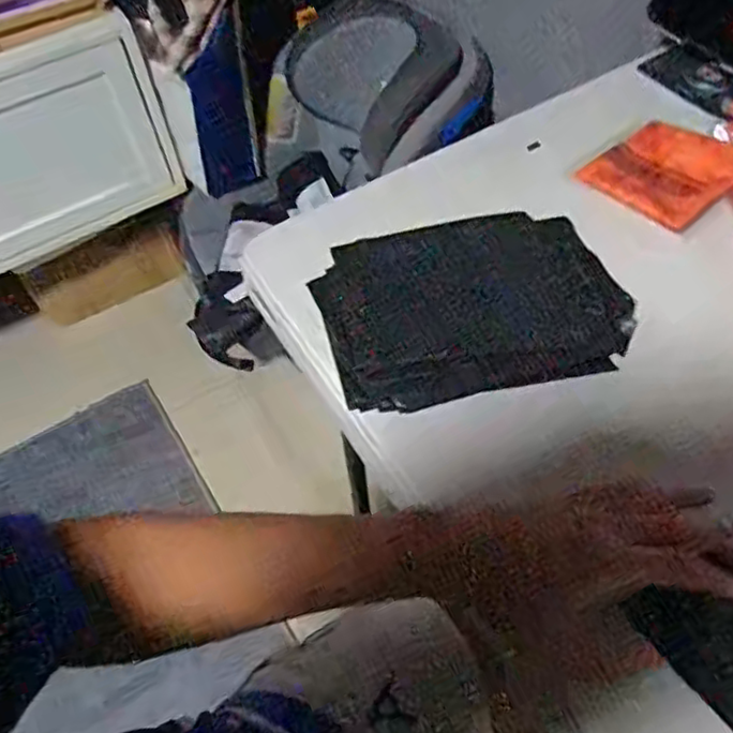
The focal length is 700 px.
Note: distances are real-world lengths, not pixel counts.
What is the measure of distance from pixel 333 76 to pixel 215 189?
1.105 ft

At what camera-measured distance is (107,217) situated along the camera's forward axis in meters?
1.38

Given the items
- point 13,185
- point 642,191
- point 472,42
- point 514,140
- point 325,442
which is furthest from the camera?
point 325,442

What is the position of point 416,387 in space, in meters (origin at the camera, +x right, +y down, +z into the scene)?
(0.040, 0.017, 0.560)

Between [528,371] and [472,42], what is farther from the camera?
[472,42]

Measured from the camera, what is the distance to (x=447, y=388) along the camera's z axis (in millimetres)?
559

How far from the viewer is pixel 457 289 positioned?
23.12 inches

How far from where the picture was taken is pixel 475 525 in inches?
18.28

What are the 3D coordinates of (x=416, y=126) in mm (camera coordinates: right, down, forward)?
(86, -412, 1202)

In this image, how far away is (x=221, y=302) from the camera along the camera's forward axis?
131.8cm

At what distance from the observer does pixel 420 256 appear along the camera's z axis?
59.8 cm

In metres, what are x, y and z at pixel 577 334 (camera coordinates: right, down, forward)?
(0.173, -0.026, 0.573)

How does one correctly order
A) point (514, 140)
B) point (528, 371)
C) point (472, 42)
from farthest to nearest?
point (472, 42) > point (514, 140) > point (528, 371)

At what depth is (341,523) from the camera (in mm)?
461

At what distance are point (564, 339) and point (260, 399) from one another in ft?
3.42

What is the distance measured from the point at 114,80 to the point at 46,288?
54.2cm

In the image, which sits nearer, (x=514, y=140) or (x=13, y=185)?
(x=514, y=140)

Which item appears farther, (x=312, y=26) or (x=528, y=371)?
(x=312, y=26)

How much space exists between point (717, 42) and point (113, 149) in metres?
1.00

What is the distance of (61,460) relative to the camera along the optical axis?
138.1 cm

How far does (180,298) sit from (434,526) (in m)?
1.26

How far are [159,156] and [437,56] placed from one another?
0.56m

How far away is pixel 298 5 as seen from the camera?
1169mm
